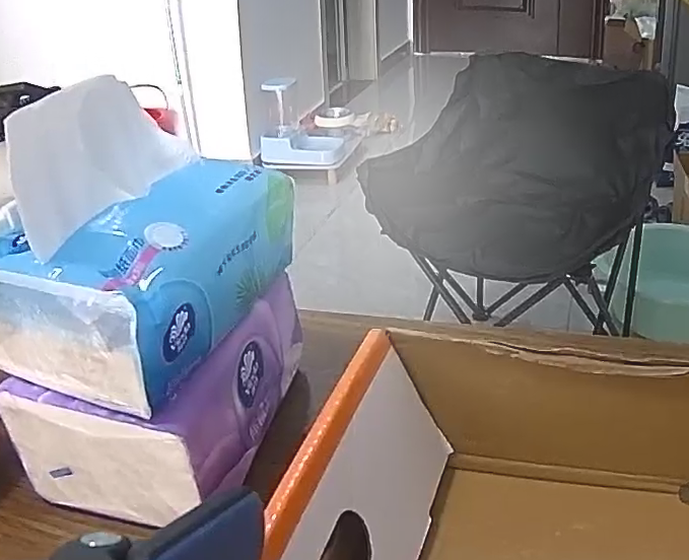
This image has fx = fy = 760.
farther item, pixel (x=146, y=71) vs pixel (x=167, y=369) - pixel (x=146, y=71)
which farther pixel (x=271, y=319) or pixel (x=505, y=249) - pixel (x=505, y=249)
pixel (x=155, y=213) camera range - 12.2 inches
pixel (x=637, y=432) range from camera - 11.5 inches
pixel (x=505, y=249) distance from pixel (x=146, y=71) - 72.2 inches
